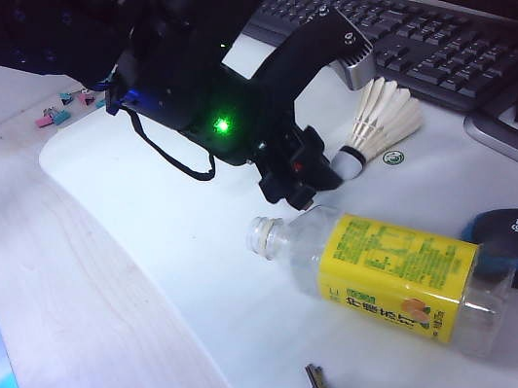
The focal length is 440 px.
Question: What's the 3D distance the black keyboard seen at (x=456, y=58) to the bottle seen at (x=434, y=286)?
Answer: Around 28.9cm.

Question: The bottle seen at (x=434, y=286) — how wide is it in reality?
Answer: Around 6.1cm.

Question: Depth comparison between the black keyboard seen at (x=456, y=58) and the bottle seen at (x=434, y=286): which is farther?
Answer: The black keyboard.

